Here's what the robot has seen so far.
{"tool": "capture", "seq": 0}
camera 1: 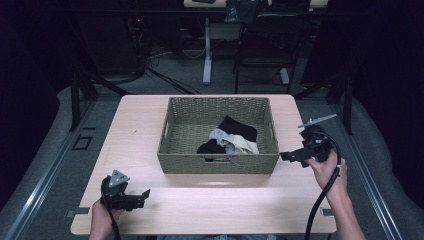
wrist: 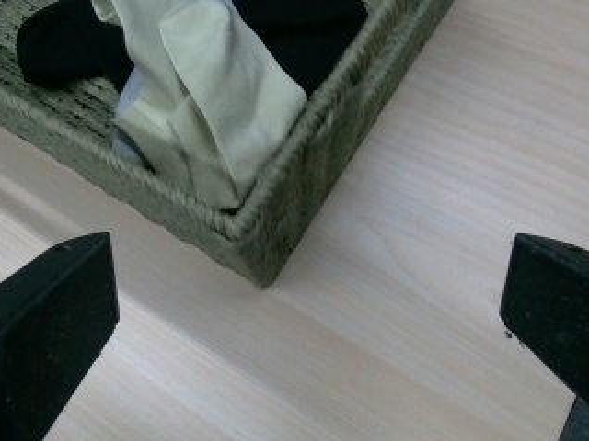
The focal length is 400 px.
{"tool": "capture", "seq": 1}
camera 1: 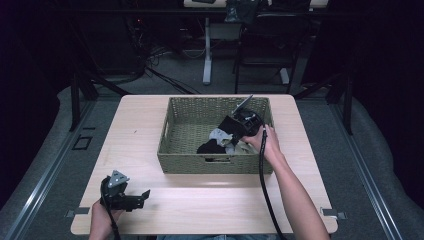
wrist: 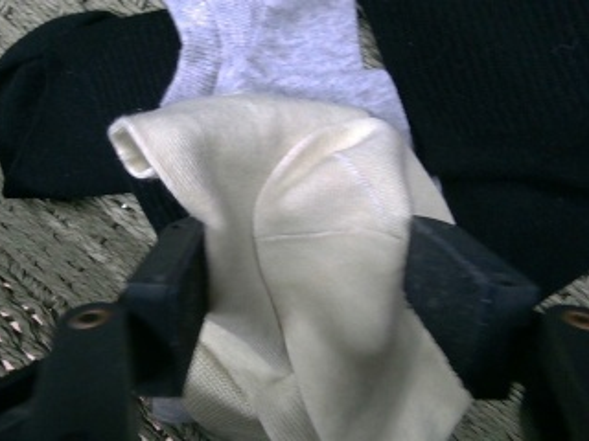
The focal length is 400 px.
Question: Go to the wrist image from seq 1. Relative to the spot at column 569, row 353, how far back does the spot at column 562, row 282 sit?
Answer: The spot at column 562, row 282 is farther by 83mm.

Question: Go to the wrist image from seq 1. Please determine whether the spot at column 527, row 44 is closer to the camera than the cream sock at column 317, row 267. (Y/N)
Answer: N.

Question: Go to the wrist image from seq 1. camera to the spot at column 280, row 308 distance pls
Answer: 101mm, roughly.

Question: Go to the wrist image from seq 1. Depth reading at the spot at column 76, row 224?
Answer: Its depth is about 168mm.

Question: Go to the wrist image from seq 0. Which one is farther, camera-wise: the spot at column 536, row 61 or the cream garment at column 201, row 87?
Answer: The farther one is the spot at column 536, row 61.

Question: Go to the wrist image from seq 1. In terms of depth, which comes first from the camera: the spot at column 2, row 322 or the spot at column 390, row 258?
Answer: The spot at column 390, row 258, I think.

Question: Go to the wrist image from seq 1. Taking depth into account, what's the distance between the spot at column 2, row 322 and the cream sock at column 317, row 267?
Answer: Roughly 125mm.

